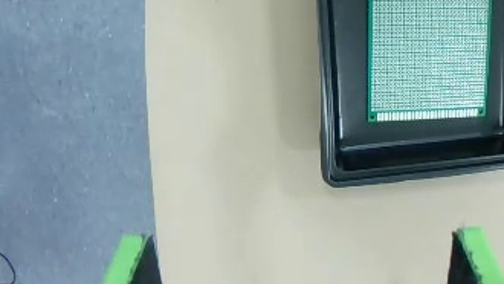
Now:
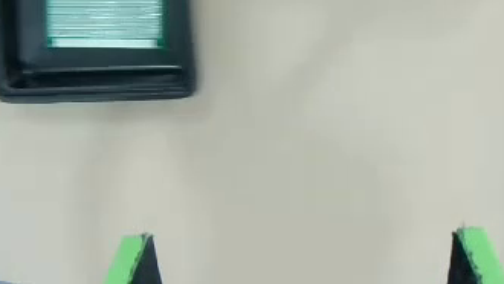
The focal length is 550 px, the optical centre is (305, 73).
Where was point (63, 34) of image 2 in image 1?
[386, 108]
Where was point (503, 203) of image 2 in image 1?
out of view
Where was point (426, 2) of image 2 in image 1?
out of view
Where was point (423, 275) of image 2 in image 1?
out of view
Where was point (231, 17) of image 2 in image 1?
out of view
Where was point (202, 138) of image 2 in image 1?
out of view
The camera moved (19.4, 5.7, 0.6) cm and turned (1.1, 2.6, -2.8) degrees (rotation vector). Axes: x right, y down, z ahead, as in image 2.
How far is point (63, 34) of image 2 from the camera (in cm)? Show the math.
Same point in image 1: (386, 108)
Lens distortion: too large to triangulate
Depth: about 34.5 cm
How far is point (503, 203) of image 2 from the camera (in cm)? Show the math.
Same point in image 1: out of view, so can't triangulate
Depth: about 40.3 cm
